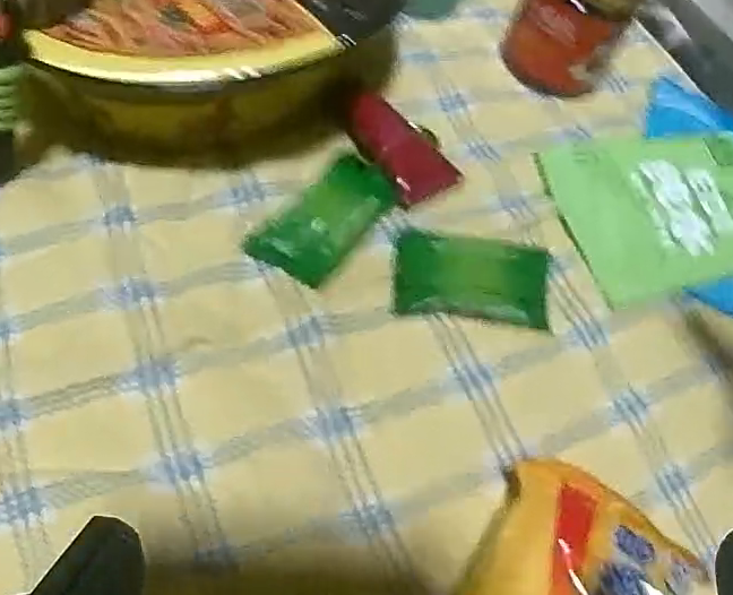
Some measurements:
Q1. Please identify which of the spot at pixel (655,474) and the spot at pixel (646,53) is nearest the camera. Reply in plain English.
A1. The spot at pixel (655,474) is closer to the camera.

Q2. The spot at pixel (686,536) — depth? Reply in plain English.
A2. That's 7.7 in.

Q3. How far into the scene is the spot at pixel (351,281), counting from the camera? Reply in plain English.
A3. The depth is 8.9 in.

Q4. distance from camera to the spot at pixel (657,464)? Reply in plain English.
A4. Roughly 8.2 in from the viewpoint.

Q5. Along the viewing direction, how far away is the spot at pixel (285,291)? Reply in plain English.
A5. It's 8.6 in away.

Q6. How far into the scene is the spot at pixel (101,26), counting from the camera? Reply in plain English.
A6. 7.9 in, roughly.

